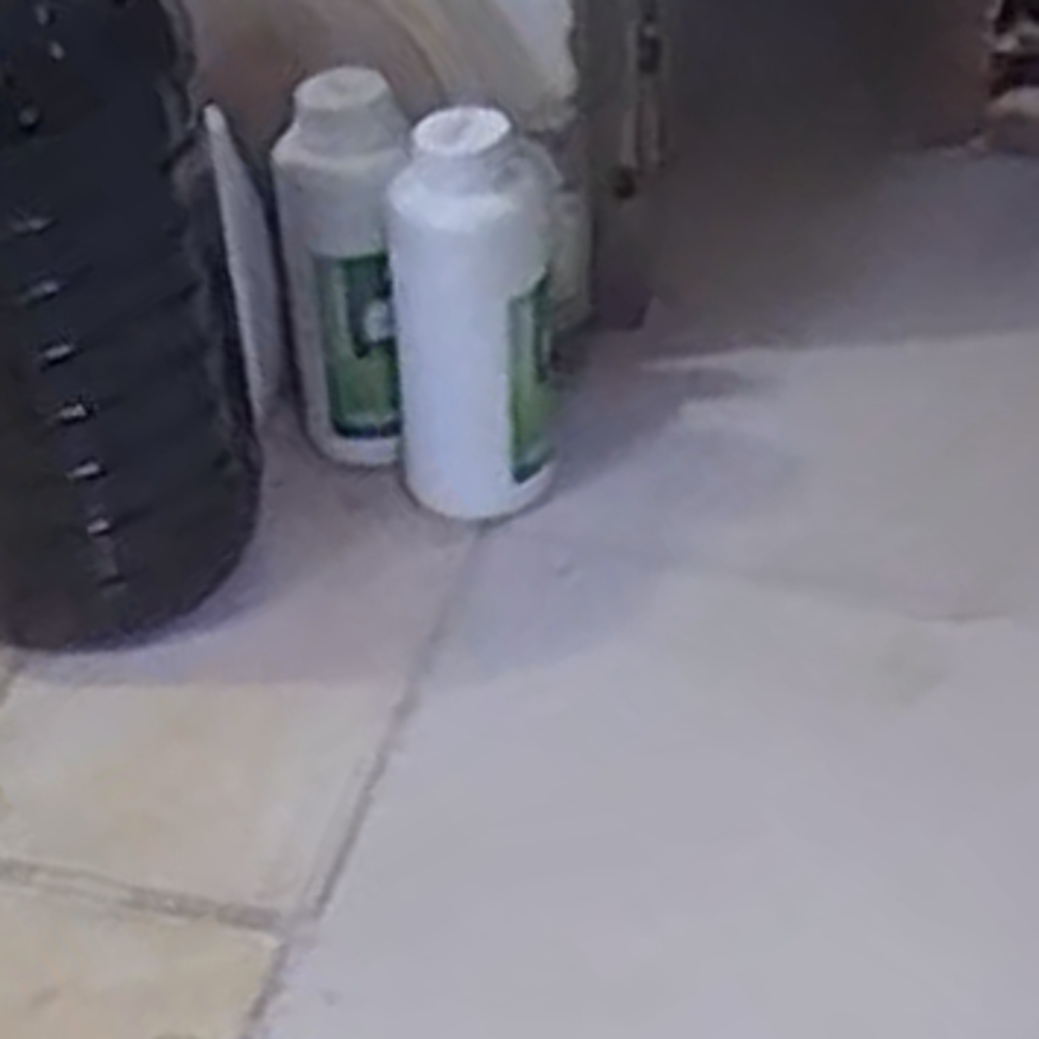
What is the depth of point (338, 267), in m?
1.082
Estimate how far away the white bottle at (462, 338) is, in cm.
107.0
